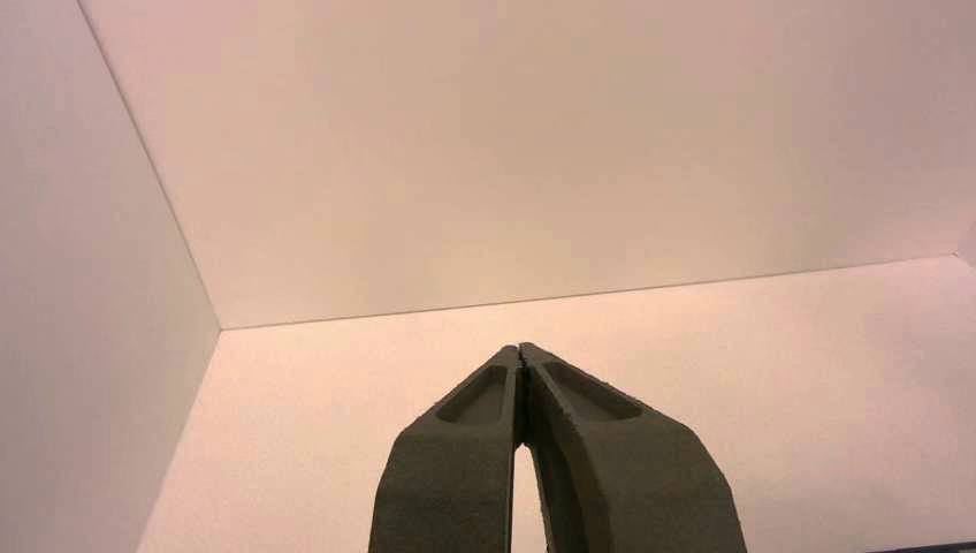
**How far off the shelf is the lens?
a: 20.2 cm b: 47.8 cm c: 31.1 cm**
b

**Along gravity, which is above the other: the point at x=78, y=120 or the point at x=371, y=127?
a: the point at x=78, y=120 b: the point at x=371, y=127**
a

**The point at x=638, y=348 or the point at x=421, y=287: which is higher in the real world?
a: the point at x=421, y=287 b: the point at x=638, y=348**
a

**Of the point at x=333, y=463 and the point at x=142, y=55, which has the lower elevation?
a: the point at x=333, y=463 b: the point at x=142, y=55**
a

